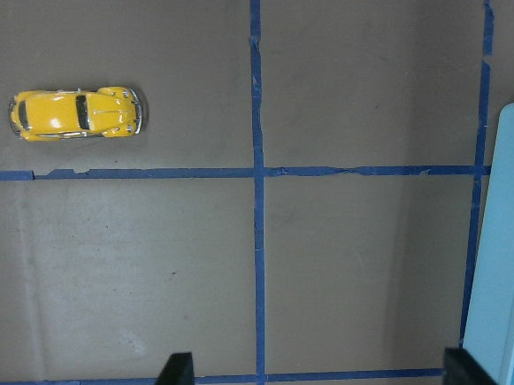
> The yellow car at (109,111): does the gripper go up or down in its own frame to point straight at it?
Up
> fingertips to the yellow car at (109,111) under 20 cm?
Nope
